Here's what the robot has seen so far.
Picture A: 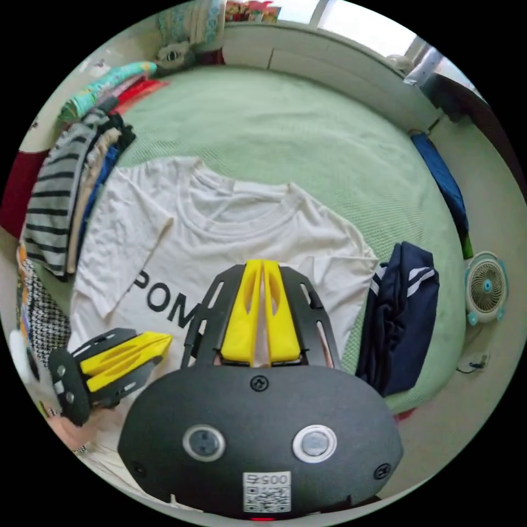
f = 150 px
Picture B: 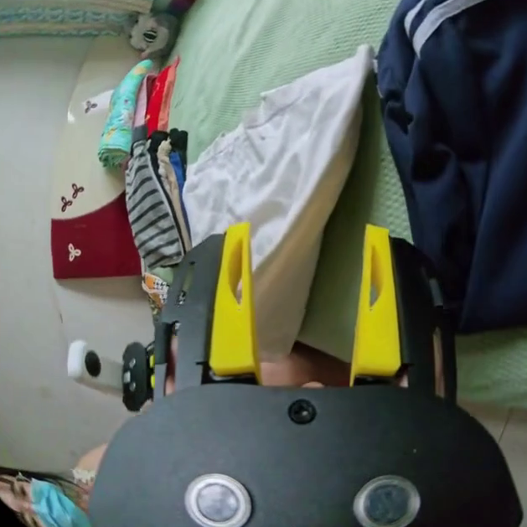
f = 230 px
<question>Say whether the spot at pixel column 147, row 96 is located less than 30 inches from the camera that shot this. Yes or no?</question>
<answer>No.</answer>
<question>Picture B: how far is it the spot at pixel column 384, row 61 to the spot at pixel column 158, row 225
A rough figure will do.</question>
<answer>24 inches.</answer>
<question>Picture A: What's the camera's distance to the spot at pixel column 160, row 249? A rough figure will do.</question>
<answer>8 inches.</answer>
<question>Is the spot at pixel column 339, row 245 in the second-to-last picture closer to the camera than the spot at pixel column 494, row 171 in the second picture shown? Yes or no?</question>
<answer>No.</answer>
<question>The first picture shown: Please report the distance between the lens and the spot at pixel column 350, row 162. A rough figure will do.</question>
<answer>11 inches.</answer>
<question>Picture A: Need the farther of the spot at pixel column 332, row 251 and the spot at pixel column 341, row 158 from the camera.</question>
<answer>The spot at pixel column 341, row 158.</answer>
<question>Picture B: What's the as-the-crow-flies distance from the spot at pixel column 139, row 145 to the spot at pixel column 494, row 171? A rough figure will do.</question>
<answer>28 inches.</answer>
